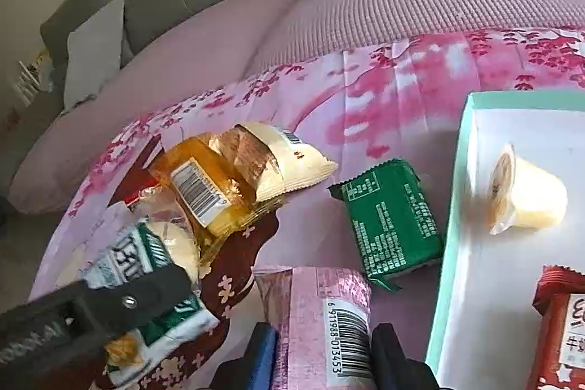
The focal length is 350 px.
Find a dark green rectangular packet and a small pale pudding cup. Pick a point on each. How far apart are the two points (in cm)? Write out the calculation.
Dark green rectangular packet: pixel (390, 224), depth ≈ 17.2 cm
Small pale pudding cup: pixel (531, 196), depth ≈ 13.8 cm
Gap in the image plane ≈ 6.3 cm
Depth gap = 17.2 - 13.8 = 3.4 cm
Distance = √(gap in the image plane² + depth gap²) = √(6.3² + 3.4²) = 7.2 cm
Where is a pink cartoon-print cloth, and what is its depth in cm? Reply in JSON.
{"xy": [404, 92], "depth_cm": 25.5}
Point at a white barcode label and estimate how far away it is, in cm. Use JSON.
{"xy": [347, 343], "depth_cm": 10.5}
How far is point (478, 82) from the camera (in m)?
0.227
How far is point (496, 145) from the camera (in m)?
0.194
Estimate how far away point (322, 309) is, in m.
0.112
